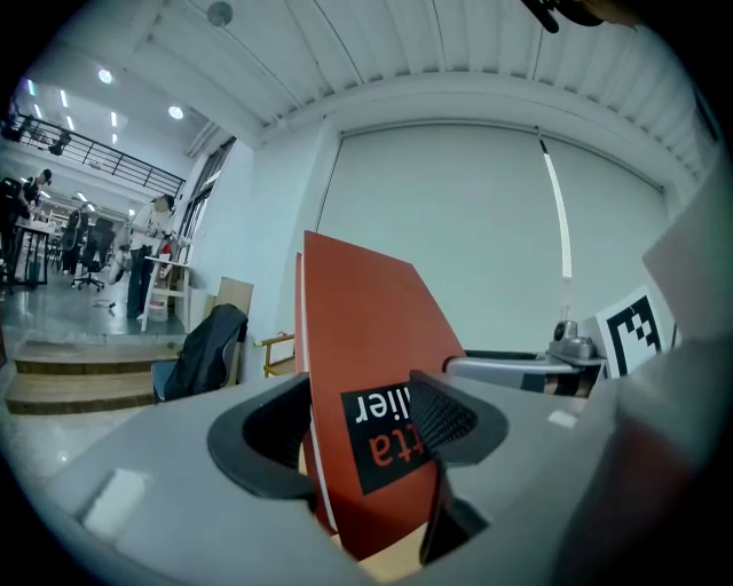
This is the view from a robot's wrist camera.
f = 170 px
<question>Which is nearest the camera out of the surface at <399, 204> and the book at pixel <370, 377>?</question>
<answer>the book at pixel <370, 377></answer>
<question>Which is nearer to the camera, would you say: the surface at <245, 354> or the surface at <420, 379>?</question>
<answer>the surface at <420, 379></answer>
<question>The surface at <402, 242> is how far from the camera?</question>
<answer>approx. 1039 mm</answer>
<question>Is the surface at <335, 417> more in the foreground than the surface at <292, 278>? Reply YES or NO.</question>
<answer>YES</answer>
